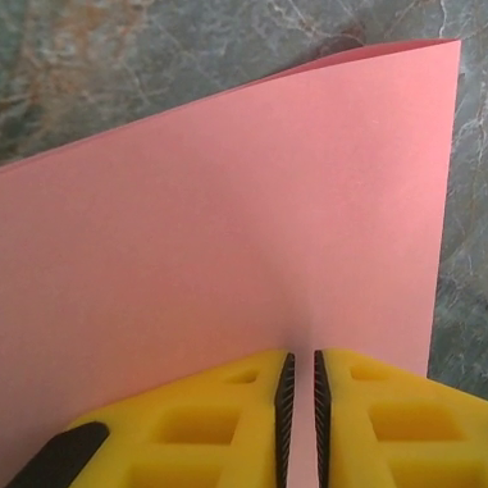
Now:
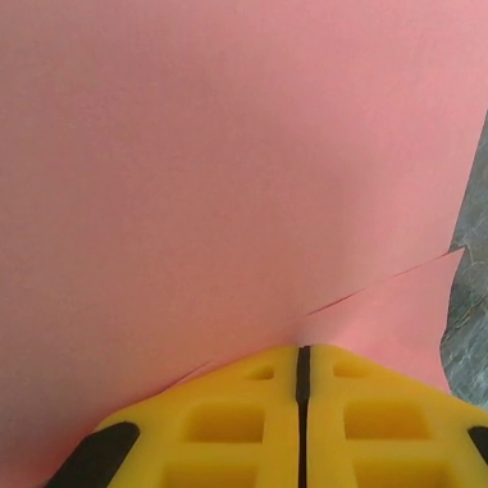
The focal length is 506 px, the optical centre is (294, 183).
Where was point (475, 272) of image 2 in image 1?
hidden
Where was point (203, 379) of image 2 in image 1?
moved
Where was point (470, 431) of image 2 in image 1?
on the gripper
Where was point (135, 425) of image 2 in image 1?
on the gripper
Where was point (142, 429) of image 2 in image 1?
on the gripper
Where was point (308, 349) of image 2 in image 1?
on the gripper
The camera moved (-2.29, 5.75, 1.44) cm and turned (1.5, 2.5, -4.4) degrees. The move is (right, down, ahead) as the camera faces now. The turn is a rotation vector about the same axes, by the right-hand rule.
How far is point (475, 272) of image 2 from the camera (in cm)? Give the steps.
In image 1: hidden, so can't triangulate
Estimated depth ≈ 13.7 cm
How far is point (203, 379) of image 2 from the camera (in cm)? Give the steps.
In image 1: it moved, so can't triangulate
Estimated depth ≈ 7.6 cm
